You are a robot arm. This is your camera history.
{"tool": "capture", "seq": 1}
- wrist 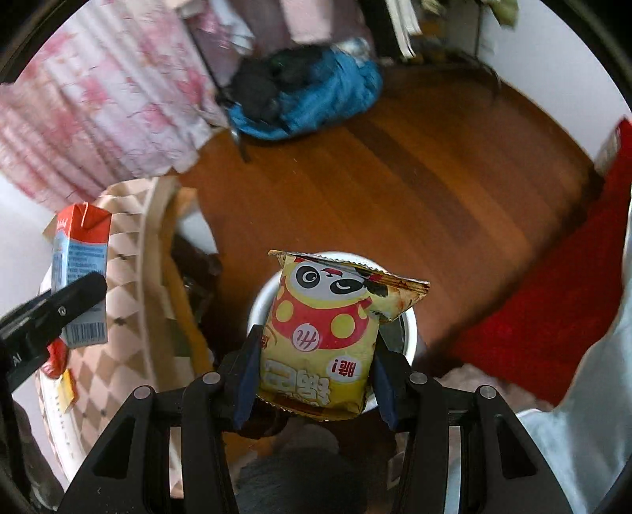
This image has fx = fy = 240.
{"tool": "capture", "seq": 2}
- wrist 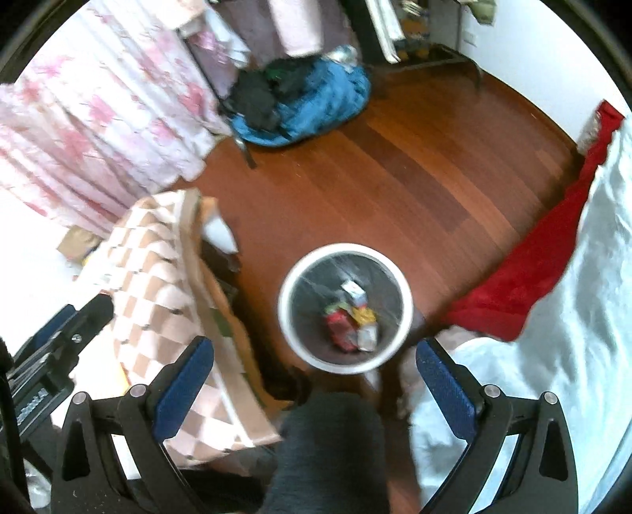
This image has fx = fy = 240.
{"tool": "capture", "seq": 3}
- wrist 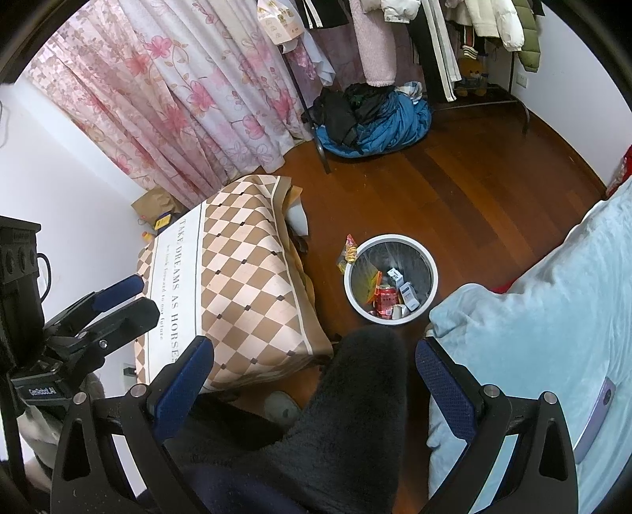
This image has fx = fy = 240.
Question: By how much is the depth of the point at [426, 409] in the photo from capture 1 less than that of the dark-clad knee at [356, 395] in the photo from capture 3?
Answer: 28.9 centimeters.

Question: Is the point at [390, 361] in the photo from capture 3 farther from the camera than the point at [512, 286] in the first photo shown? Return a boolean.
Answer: False

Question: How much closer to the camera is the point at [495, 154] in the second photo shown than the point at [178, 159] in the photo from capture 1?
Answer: 16.4 centimeters.

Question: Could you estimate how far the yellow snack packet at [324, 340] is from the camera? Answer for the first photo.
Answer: 9.6 centimeters.

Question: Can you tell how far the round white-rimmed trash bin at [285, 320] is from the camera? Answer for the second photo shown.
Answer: 46.3 centimeters.

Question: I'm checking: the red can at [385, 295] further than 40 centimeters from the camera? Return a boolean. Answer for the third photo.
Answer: True

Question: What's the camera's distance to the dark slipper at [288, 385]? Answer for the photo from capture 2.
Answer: 65.7 centimeters.

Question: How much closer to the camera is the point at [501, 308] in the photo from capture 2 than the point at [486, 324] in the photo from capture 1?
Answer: 7.0 centimeters.

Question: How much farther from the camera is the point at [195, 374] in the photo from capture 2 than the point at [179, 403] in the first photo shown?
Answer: 2.4 centimeters.

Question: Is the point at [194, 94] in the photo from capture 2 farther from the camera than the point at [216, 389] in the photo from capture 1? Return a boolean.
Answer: True

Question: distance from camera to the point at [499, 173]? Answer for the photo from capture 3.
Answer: 88.4 centimeters.

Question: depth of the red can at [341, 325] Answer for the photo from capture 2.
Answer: 57.4 centimeters.

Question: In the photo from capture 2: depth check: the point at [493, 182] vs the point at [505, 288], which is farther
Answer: The point at [493, 182].

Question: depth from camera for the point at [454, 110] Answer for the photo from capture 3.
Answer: 112.8 centimeters.

